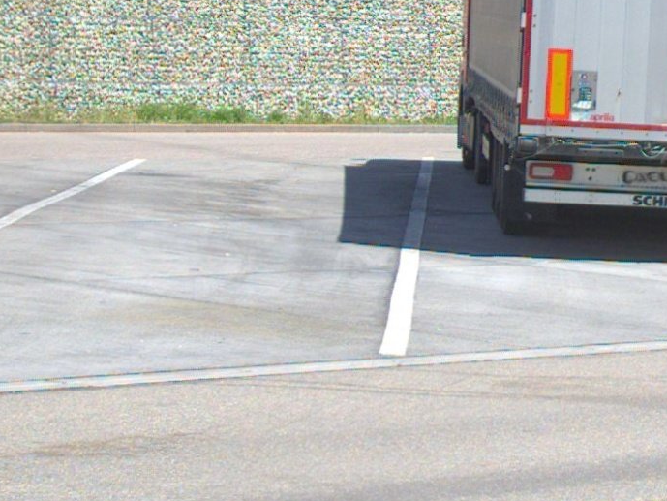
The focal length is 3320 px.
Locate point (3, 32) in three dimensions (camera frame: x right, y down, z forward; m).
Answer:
(-4.91, -3.22, 49.53)

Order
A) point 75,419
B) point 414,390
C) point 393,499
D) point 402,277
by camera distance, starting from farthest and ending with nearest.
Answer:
point 402,277, point 414,390, point 75,419, point 393,499

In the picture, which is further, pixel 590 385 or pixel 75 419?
pixel 590 385

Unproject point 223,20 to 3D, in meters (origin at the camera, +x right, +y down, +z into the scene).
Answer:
(-1.75, -3.60, 52.38)

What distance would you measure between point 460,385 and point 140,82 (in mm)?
34299

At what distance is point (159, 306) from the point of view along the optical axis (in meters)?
21.4

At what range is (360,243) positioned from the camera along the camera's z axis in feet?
89.7

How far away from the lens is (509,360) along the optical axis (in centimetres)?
1894

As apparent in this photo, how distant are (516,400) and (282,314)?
521cm

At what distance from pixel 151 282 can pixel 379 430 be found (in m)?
8.32

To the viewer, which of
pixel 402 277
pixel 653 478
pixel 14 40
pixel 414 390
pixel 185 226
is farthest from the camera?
pixel 14 40

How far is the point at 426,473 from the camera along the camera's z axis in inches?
507

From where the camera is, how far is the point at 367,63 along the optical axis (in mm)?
54407

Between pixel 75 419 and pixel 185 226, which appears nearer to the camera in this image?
pixel 75 419

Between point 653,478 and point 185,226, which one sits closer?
point 653,478

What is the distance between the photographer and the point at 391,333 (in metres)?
20.2

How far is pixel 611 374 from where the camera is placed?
17903 mm

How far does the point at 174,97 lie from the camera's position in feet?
169

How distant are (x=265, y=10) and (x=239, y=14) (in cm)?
60

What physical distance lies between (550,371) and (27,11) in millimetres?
32426

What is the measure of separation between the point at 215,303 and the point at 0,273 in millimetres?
2190

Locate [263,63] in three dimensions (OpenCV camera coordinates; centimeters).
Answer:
(-111, -297, 5295)

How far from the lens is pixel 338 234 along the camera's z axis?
28.4 meters
